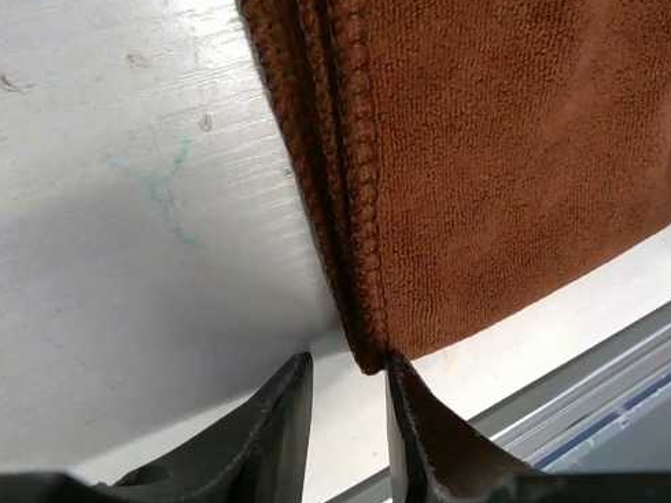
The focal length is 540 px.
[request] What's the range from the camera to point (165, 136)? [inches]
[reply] 3.9 in
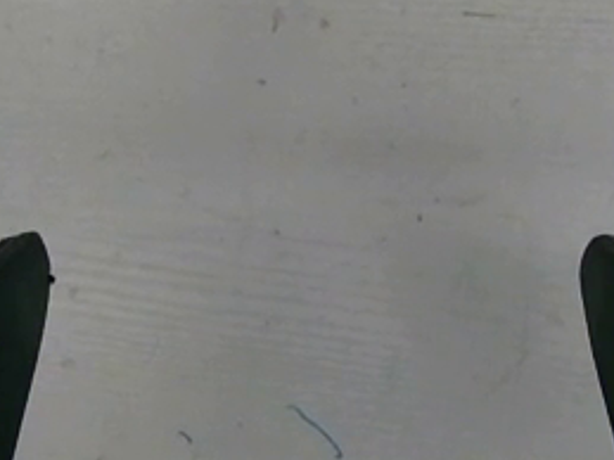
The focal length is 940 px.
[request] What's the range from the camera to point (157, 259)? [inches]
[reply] 12.3 in
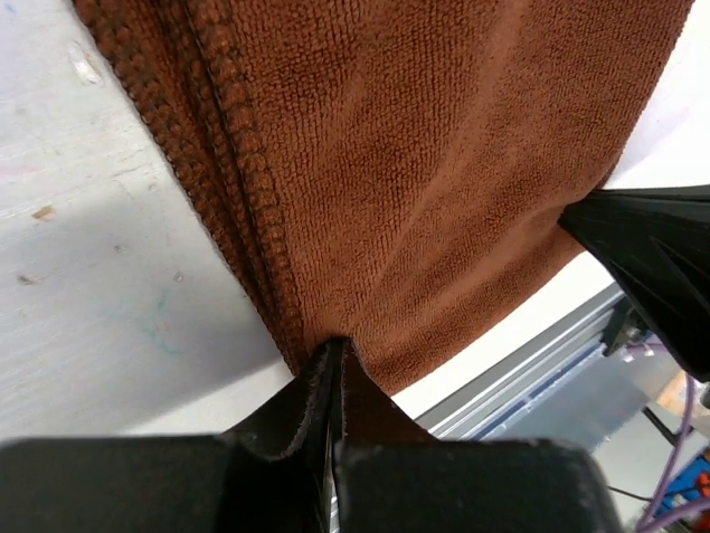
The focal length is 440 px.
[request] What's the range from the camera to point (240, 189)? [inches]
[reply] 3.8 in
